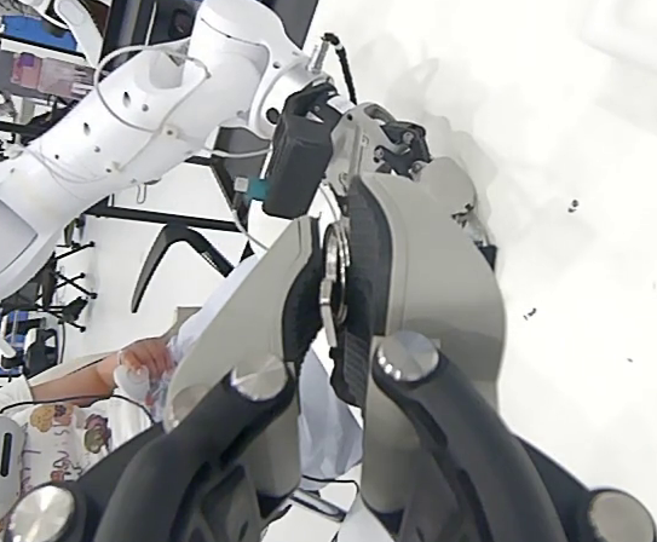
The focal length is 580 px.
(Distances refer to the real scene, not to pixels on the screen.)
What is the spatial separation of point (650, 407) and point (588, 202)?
0.13 m

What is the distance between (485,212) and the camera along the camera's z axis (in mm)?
458

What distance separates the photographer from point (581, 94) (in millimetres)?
386

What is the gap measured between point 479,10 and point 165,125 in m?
0.29

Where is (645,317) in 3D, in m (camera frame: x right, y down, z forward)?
(0.190, 0.029, 0.341)

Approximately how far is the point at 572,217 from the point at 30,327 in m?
5.09

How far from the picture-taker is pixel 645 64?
12.00 inches

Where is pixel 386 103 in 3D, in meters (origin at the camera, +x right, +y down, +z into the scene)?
(0.054, -0.172, 0.576)

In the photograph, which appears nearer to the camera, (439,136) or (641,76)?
(641,76)

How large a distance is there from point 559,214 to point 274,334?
34.9 cm

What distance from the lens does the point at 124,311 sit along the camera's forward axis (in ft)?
12.73

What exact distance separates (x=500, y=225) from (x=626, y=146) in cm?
11.5

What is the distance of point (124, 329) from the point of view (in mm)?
3841

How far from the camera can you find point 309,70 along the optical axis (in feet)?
1.51

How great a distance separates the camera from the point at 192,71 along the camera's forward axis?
466 millimetres

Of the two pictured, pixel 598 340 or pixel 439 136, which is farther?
pixel 439 136

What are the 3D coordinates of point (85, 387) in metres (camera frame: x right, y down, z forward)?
(-0.444, 0.208, 1.066)

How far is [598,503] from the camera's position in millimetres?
71

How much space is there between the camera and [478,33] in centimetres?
47.3
